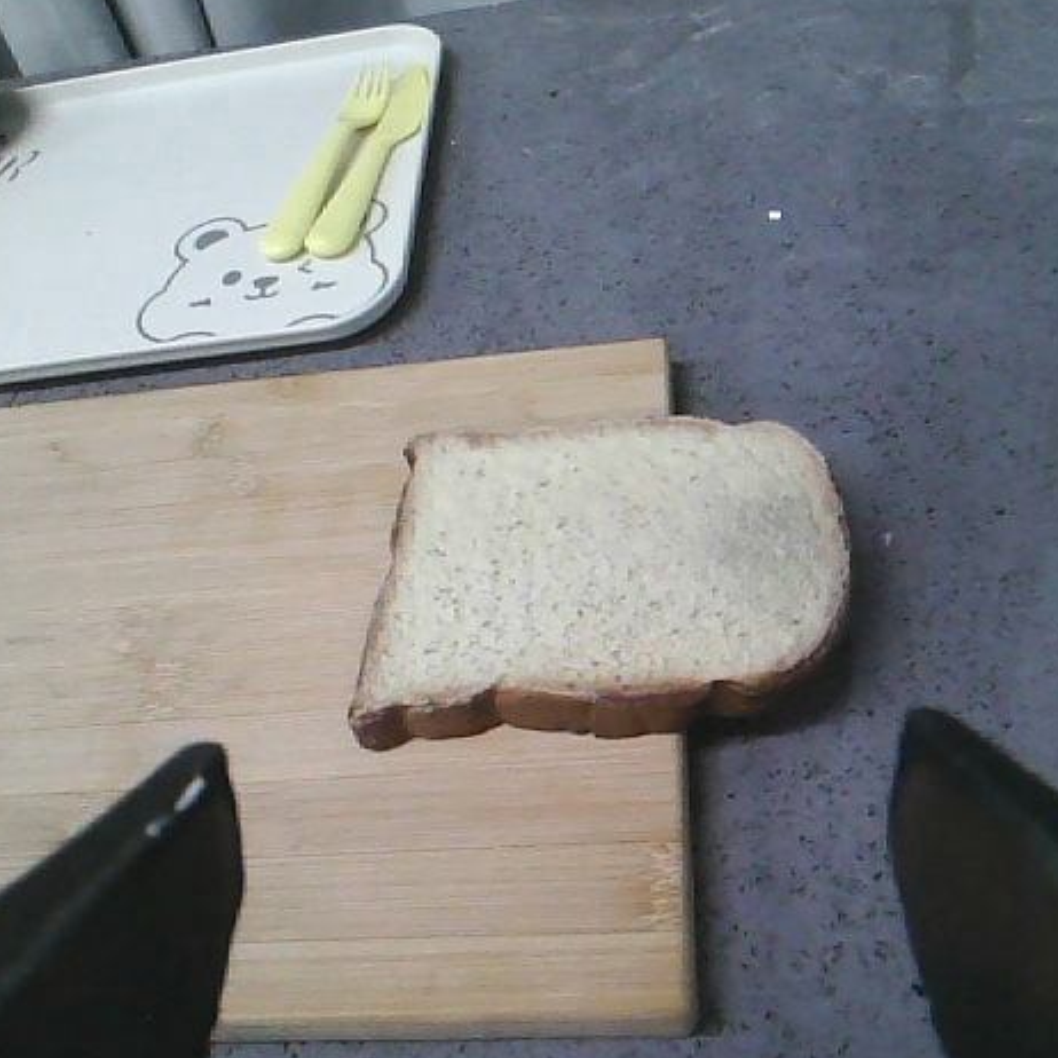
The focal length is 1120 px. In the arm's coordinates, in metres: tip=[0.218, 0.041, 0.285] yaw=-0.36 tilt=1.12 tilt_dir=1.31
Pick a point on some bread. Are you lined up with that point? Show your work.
Bread: at (605, 578)
Going straight down, the gripper lands: below the picture
Error right in the picture: about -0.020 m
Error up in the picture: about 0.150 m
Picture right, in the arm's axes = (cos(yaw), sin(yaw)) = (cos(-0.36), sin(-0.36)) = (0.936, -0.352)
Picture up, in the arm's axes = (-sin(yaw), cos(yaw)) = (0.352, 0.936)
Move = error right * picture right + error up * picture up = -0.020 * (0.936, -0.352) + 0.150 * (0.352, 0.936) = (0.034, 0.147) m
Goal = tip + move = (0.218, 0.041) + (0.034, 0.147) = (0.252, 0.188) m
Length of the move = sqrt(0.034^2 + 0.147^2) = 0.151 m
Lined up (within 0.02 m)? 0.151 >= 0.02, so no
